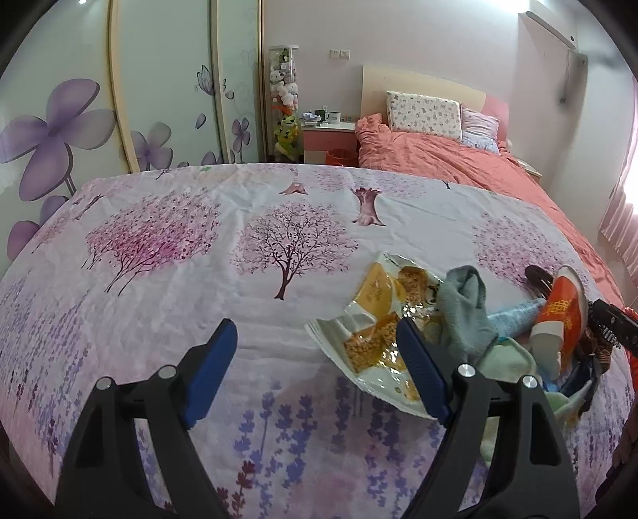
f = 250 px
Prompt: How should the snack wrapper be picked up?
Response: Gently, without crushing it

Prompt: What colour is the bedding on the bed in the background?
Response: The bedding is coral orange.

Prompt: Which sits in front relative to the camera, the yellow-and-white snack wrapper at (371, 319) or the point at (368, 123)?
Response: The yellow-and-white snack wrapper at (371, 319).

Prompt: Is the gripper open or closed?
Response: The gripper is open.

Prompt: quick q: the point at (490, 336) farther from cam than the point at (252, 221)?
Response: Nope.

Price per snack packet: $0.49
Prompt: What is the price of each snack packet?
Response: $0.49

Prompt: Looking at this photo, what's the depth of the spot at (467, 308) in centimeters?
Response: Around 13.9 centimeters.

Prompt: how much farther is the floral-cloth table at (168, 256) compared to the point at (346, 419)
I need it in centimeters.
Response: Around 10.2 centimeters.

